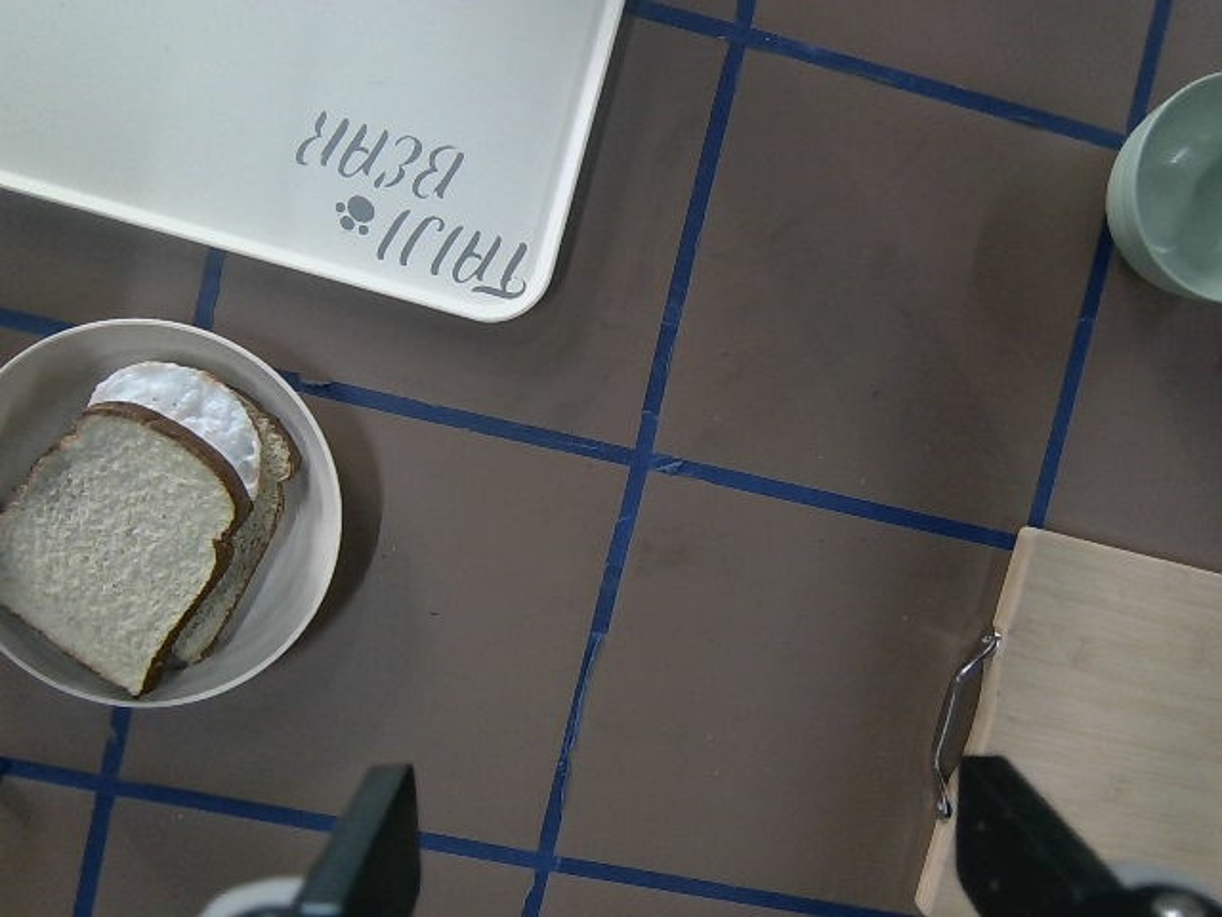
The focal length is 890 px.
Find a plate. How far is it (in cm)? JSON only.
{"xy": [48, 381], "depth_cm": 46.0}
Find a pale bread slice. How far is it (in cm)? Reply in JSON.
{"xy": [277, 449], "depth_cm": 46.3}
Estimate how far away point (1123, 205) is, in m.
0.482
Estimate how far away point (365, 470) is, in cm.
48.4
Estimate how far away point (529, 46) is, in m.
0.472
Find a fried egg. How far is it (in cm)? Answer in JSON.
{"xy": [184, 392], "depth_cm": 44.8}
